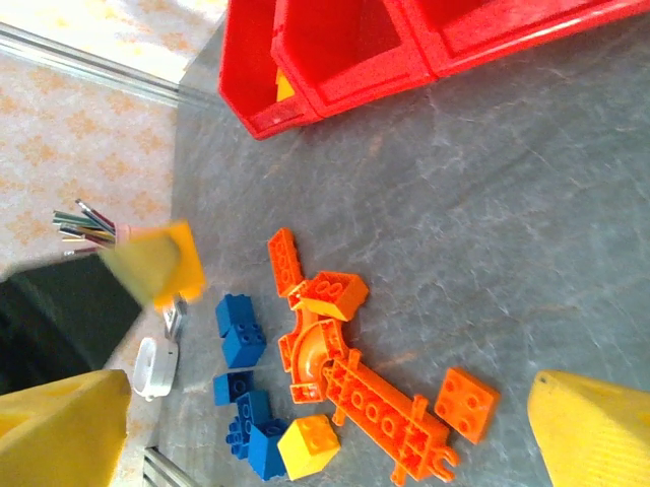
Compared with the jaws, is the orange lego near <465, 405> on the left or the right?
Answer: Right.
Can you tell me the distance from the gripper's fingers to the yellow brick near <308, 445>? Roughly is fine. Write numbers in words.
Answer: Twenty-five centimetres.
